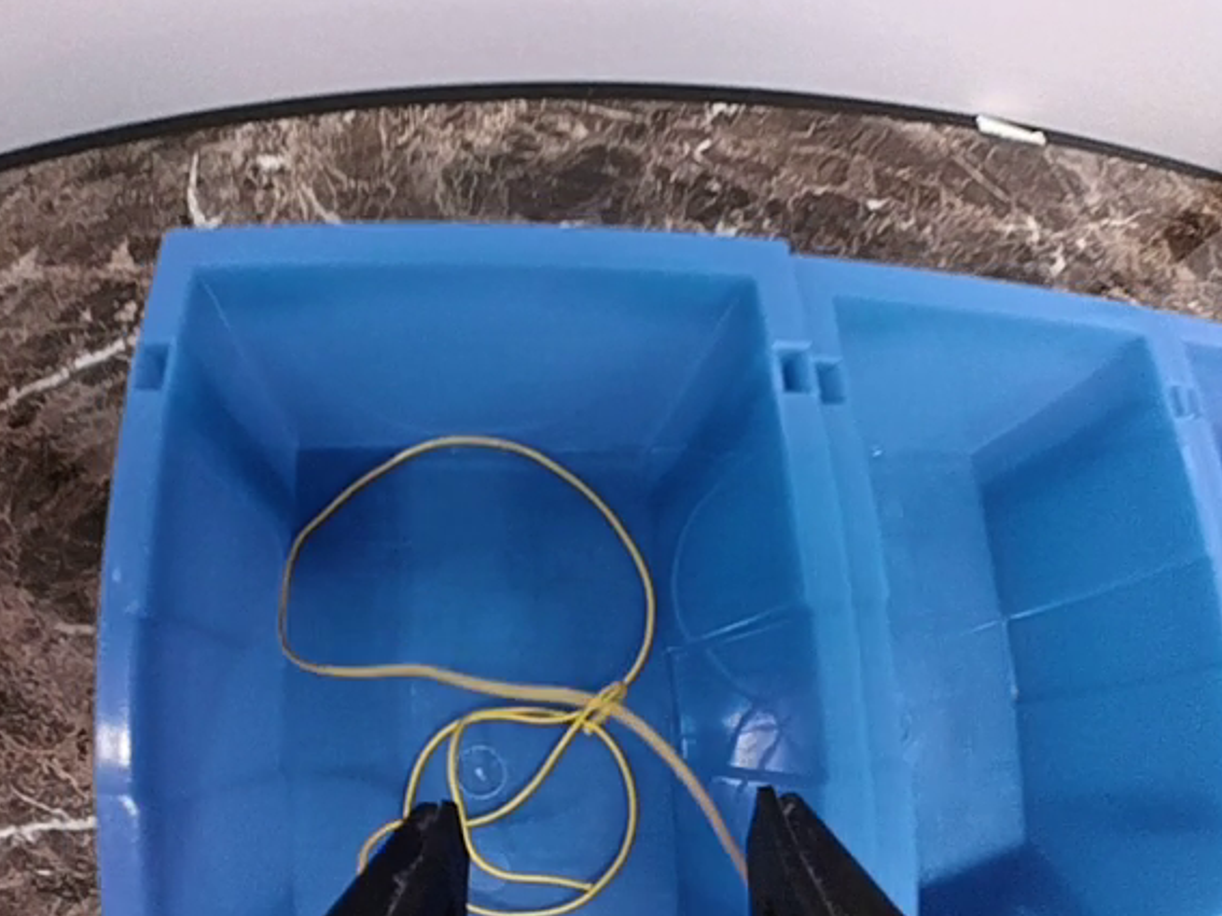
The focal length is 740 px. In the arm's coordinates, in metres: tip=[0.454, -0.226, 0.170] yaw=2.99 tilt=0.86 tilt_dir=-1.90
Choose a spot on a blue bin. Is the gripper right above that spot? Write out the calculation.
Blue bin: pixel (957, 524)
Going straight down, the gripper lands at: (521, 790)
Offset right in the image ≈ 0.179 m
Offset up in the image ≈ 0.094 m
Image right, in the arm's axes = (cos(yaw), sin(yaw)) = (cos(2.99), sin(2.99)) = (-0.989, 0.151)
Image up, in the arm's axes = (-sin(yaw), cos(yaw)) = (-0.151, -0.989)
Move = offset right · image right + offset up · image up = 0.179 · (-0.989, 0.151) + 0.094 · (-0.151, -0.989) = (-0.191, -0.066) m
New position = tip + move = (0.454, -0.226) + (-0.191, -0.066) = (0.263, -0.292) m
Length of the move = √((-0.191)² + (-0.066)²) = 0.202 m
Lined up (within 0.02 m)? 0.202 ≥ 0.02, so no
